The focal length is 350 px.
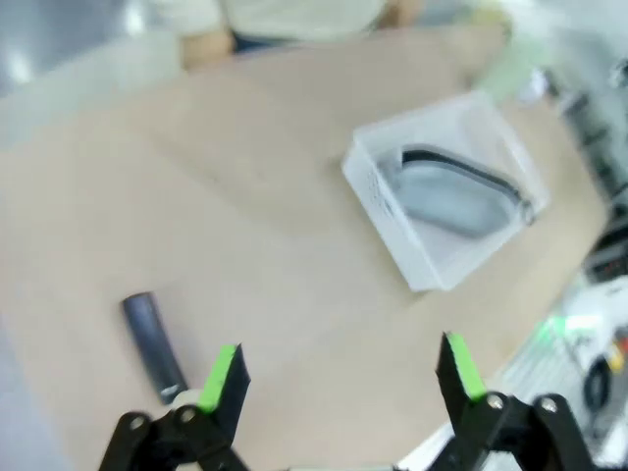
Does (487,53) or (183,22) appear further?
(487,53)

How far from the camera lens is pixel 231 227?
0.411m

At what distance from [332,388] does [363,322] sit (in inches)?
3.61

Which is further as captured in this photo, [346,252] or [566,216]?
[566,216]

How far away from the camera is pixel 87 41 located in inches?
49.78

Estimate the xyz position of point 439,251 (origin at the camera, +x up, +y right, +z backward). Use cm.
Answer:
(0.4, 17.5, -50.8)

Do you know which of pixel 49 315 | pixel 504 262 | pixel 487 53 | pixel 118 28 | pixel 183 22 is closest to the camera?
pixel 49 315

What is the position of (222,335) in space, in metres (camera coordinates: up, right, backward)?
(-0.090, -0.110, -0.376)

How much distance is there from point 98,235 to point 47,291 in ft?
0.299

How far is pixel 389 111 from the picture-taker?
0.549 metres

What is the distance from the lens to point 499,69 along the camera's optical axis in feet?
1.757

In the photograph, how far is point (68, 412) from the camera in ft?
0.947

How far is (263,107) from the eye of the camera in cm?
46.8

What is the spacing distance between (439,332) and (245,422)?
0.941 ft

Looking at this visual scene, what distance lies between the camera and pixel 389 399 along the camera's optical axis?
42.3cm

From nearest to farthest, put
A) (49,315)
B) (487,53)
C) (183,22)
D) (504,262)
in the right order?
(49,315) < (183,22) < (504,262) < (487,53)

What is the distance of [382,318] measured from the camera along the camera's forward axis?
45.0 centimetres

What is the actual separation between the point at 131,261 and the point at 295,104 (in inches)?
12.36

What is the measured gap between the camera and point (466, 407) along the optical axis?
9.8cm

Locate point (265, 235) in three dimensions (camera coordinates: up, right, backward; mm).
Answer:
(22, -68, -423)

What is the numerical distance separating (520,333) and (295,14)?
64.7 centimetres

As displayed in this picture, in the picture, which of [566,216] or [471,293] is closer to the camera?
[471,293]

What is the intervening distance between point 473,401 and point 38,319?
418 millimetres
